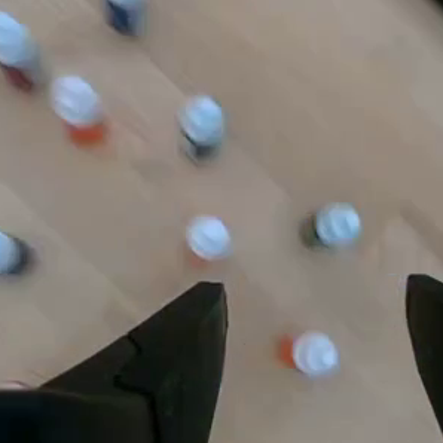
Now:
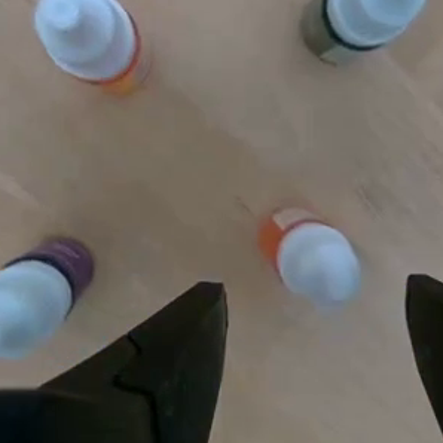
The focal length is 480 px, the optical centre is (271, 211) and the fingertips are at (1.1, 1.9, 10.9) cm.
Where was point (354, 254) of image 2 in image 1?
[336, 346]
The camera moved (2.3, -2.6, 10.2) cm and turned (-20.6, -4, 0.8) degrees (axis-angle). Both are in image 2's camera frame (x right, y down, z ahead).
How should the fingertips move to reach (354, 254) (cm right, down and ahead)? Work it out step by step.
Match in image 1: (336, 346)
Lens distortion: small
Corrected for the turn = (336, 346) rotated by (20.6, 4, -0.8) degrees = (369, 169)
Shift in y = 169 - 254 = -85 px
Pixels from centre = 169 - 211 = -42 px
Depth = (focal length · move down - pixels from centre · move ahead) / shift = (480 · (-2.6) - (-42) · 10.2) / (-85) = (-1248 - (-428.4)) / (-85) = -819.6 / (-85) = 9.6 cm
Right of the camera = (x - centre x) · depth / focal length = (354 - 271) · 9.6 / 480 = 1.7 cm
Down from the camera = (y - centre y) · depth / focal length = (254 - 211) · 9.6 / 480 = 0.9 cm
Offset = (right, down, depth) - fingertips = (1.7, 0.9, 9.6) - (1.1, 1.9, 10.9) = (0.6, -1.0, -1.3) cm
Would closing now pinch that exact spot? maybe
